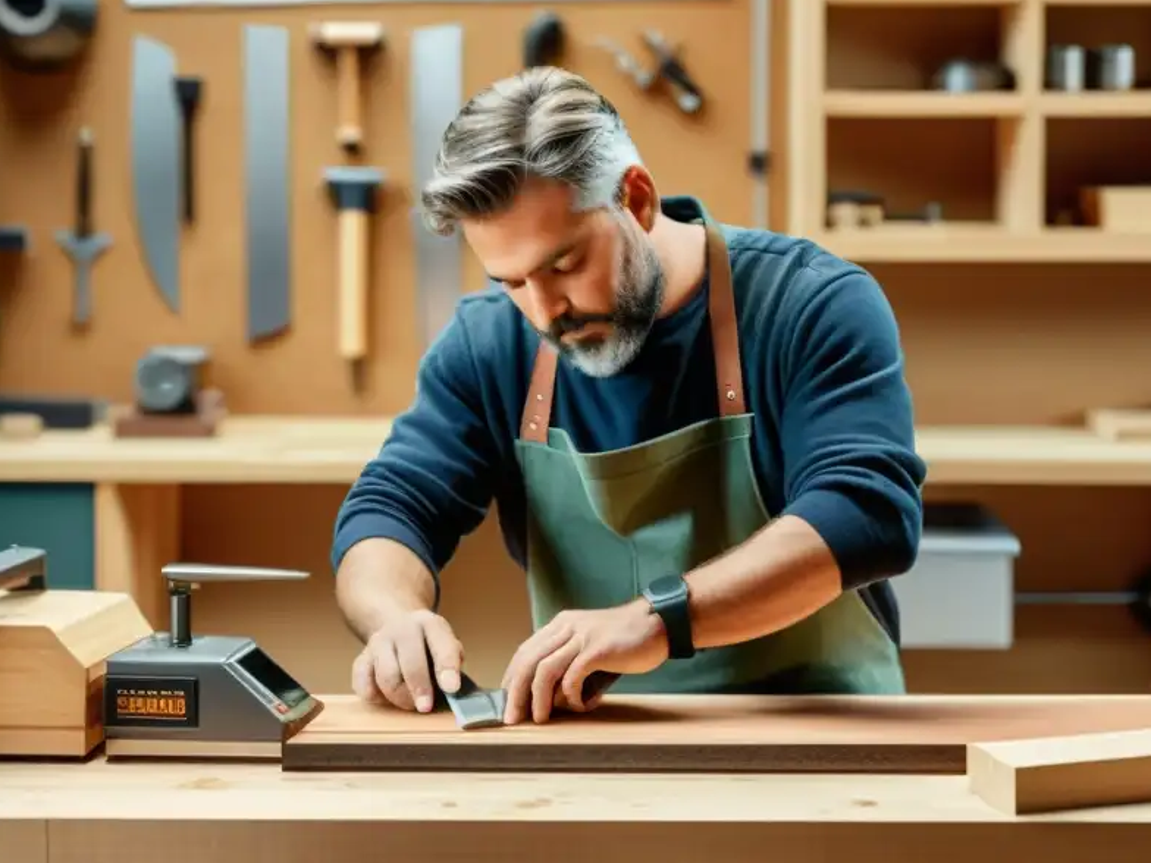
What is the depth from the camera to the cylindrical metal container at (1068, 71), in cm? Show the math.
Opposite edges: (1067, 44), (1067, 92)
True span parallel to the image plane: about 11.3 cm
Span in the image = 92 - 44 = 48 px
Focal length: about 1580 px
Depth = focal length * true span / span in the image = 1580 * 11.3 / 48 = 372.0 cm
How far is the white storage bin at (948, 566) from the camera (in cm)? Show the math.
Opposite edges: (956, 502), (957, 650)
True span parallel to the image plane: about 32.1 cm
Span in the image = sqrt((957 - 956)^2 + (650 - 502)^2) = 148 px
Depth = focal length * true span / span in the image = 1580 * 32.1 / 148 = 342.7 cm
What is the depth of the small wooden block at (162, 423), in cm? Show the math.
Opposite edges: (115, 415), (225, 413)
True span parallel to the image plane: about 25.4 cm
Span in the image = sqrt((225 - 115)^2 + (415 - 413)^2) = 110 px
Depth = focal length * true span / span in the image = 1580 * 25.4 / 110 = 364.8 cm
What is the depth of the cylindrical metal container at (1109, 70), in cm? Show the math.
Opposite edges: (1088, 67), (1136, 67)
True span parallel to the image plane: about 11.2 cm
Span in the image = 1136 - 1088 = 48 px
Depth = focal length * true span / span in the image = 1580 * 11.2 / 48 = 368.7 cm
